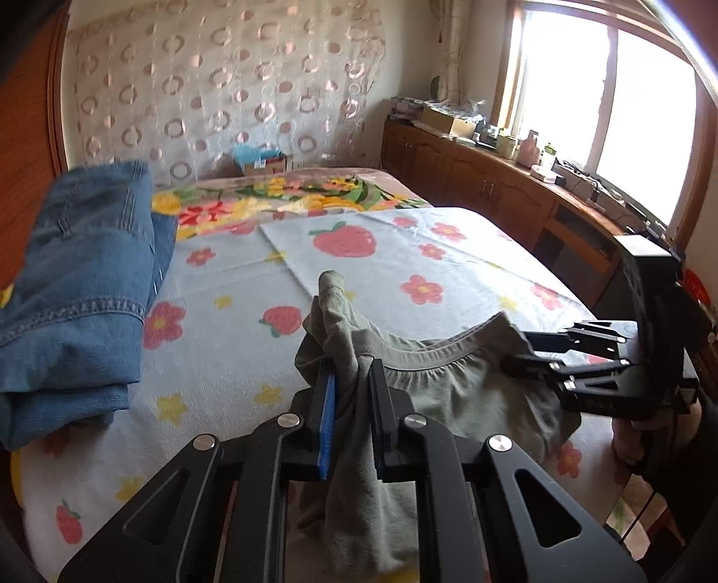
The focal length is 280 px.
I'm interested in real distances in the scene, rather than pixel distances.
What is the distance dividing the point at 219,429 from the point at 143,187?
0.23 metres

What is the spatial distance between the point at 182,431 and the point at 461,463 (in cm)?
16.7

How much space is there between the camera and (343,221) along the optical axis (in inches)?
14.06

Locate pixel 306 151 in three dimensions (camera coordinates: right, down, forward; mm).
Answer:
(-325, -1065, 1732)

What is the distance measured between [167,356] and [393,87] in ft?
7.44

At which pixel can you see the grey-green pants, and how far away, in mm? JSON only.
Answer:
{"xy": [449, 386], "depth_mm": 156}

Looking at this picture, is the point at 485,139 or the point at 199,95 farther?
the point at 485,139

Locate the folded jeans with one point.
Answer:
(76, 292)

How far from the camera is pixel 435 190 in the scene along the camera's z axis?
164.9 cm

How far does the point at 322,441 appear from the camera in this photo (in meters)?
0.07

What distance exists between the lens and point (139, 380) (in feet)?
0.42

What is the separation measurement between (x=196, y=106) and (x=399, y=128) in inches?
55.76

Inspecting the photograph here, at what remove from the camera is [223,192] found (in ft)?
3.35

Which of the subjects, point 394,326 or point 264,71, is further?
point 264,71

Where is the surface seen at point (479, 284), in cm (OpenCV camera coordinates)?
(14.3, -2.2, 28.9)

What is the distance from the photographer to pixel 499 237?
388mm

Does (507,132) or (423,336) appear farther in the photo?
(507,132)

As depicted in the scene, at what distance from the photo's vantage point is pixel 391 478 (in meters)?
0.06

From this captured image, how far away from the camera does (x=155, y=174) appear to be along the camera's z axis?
52.81 inches
